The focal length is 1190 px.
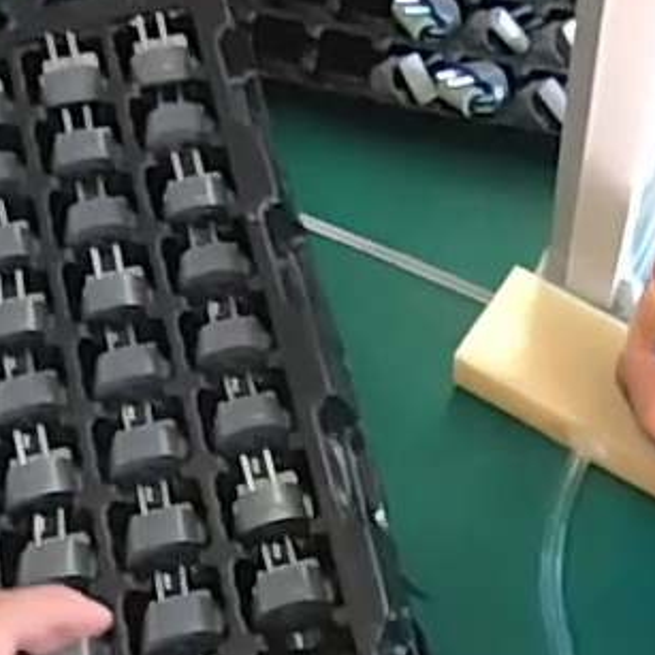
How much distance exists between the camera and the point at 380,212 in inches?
21.82

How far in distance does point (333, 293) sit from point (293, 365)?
0.390 feet

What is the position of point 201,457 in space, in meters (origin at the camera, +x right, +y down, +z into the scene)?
(-0.042, 0.045, 0.408)

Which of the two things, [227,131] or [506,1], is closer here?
[227,131]

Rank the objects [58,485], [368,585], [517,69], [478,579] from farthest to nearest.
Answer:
[517,69] → [478,579] → [58,485] → [368,585]

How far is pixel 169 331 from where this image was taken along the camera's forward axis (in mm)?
434

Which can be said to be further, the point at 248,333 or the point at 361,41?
the point at 361,41

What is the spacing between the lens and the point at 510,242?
54.3 cm

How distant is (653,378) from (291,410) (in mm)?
126

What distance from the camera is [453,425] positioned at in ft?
1.644

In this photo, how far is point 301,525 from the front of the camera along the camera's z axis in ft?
1.313

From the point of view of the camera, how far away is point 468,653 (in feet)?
1.475

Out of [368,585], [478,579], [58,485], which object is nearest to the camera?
[368,585]

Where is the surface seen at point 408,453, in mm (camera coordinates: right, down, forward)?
(34, 53, 495)

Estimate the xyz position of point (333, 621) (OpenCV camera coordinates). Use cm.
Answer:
(0.2, 9.3, 37.2)

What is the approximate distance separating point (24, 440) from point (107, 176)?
0.113m

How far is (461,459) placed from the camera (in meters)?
0.494

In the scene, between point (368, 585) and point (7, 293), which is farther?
point (7, 293)

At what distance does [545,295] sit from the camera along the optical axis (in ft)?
1.574

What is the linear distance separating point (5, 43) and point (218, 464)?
0.674 ft

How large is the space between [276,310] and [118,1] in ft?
0.520

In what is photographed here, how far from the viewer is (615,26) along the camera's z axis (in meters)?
0.367

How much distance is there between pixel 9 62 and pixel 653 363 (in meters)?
0.281
